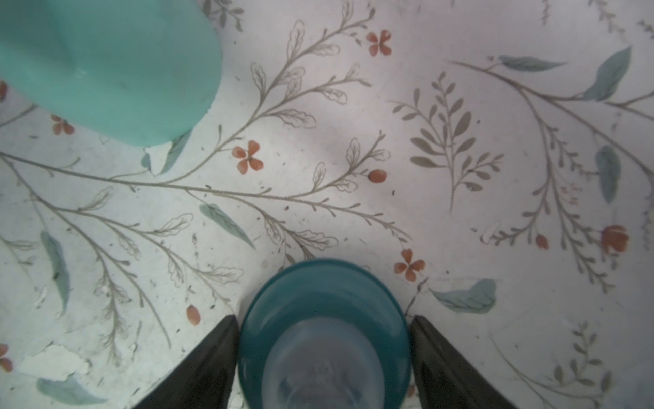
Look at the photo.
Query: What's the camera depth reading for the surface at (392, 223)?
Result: 0.10 m
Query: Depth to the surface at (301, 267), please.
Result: 0.09 m
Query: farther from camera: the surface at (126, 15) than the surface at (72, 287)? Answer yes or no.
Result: no
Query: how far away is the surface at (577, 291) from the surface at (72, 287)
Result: 0.22 m
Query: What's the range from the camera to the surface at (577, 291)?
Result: 0.10 m
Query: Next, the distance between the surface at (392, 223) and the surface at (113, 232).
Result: 0.12 m
